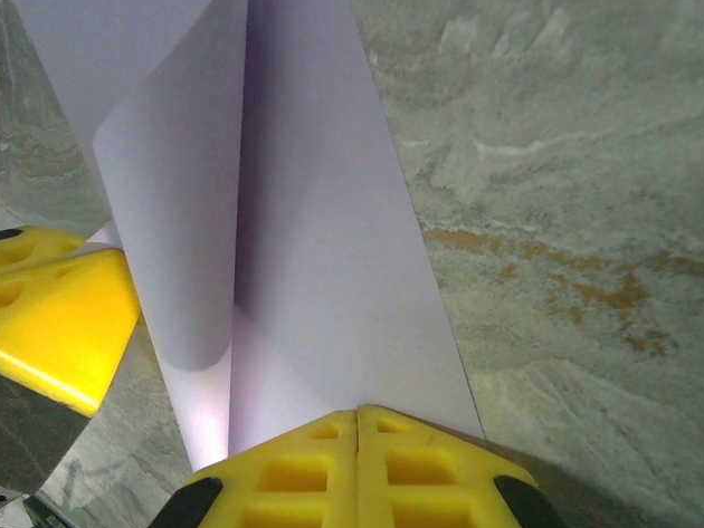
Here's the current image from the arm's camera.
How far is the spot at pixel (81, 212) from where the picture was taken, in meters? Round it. 0.15 m.
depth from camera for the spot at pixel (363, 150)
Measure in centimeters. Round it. 7 cm.
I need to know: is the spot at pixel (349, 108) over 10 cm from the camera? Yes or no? No.
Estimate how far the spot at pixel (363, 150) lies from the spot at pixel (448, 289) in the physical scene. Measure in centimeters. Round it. 3 cm.
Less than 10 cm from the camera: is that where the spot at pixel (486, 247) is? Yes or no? Yes.
